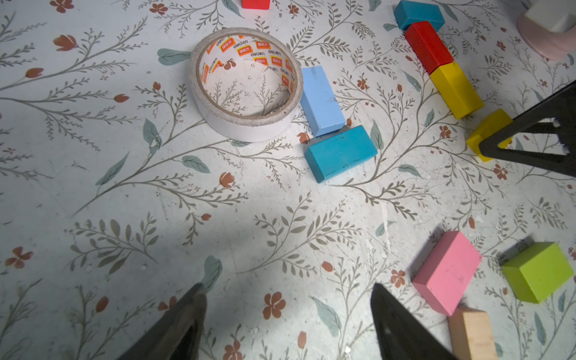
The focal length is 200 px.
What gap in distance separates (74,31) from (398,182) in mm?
310

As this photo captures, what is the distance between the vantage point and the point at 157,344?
6.3cm

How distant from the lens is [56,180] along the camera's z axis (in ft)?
0.45

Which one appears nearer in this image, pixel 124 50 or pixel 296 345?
pixel 296 345

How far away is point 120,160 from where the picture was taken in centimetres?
14.9

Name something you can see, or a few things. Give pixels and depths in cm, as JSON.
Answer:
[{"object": "red block", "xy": [428, 46], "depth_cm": 24.0}, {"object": "pink block", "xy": [445, 271], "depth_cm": 16.3}, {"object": "light blue block", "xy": [322, 100], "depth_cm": 18.6}]

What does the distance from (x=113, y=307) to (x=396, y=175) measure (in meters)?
0.24

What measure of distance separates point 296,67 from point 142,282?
0.19 meters

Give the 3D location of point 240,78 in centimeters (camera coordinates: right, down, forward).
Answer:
(-4.4, -8.9, 19.0)

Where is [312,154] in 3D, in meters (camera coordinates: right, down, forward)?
(0.020, -0.020, 0.168)

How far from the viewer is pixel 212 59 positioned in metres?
0.18

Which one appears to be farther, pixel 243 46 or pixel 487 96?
pixel 487 96

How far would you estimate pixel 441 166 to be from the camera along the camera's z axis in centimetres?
21.1

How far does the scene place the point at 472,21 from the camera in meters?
0.30

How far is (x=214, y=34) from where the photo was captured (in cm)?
16.8

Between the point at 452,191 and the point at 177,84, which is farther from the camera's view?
the point at 452,191

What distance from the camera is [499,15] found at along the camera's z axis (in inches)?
12.77

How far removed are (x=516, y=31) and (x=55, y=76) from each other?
58.8 centimetres
